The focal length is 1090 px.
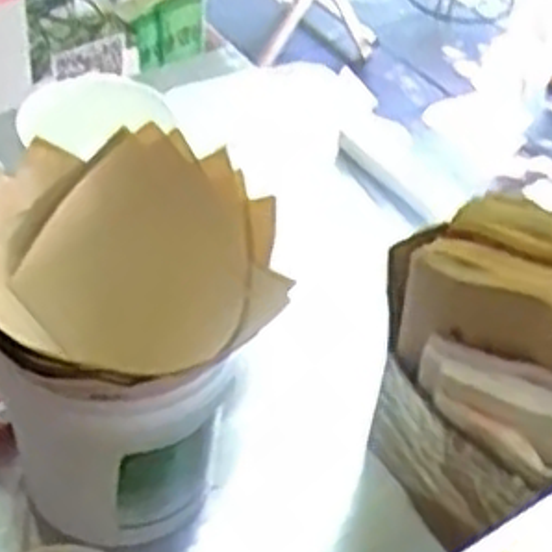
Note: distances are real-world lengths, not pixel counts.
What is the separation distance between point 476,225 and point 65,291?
0.909ft

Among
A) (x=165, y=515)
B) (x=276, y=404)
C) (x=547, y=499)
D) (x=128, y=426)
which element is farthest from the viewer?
(x=276, y=404)

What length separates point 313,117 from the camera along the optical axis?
3.708ft

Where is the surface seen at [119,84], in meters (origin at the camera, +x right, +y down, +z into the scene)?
(-0.150, -0.183, 1.060)

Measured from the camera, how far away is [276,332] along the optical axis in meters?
1.081

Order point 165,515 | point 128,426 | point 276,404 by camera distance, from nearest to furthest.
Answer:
point 128,426 → point 165,515 → point 276,404

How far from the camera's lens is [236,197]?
73.3 cm

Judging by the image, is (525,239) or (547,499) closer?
(547,499)

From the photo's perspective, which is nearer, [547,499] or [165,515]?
[547,499]

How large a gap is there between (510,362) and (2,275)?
333mm

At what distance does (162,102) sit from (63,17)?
0.721 metres

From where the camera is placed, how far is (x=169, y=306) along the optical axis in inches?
28.64

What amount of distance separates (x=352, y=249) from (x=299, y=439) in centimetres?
22.3

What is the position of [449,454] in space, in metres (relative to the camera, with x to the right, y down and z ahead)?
(0.119, 0.123, 0.750)

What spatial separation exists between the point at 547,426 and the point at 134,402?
26.9cm

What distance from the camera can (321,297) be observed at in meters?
1.150

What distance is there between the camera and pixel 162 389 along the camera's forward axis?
66.4 centimetres

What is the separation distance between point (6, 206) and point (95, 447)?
0.551ft

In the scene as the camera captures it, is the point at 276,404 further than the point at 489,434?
Yes

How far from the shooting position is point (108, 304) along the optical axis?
72.5 cm

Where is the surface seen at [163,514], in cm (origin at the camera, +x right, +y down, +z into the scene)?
(-7.9, 16.9, 76.8)

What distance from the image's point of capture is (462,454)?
2.428 feet

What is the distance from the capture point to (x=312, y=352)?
1100 mm
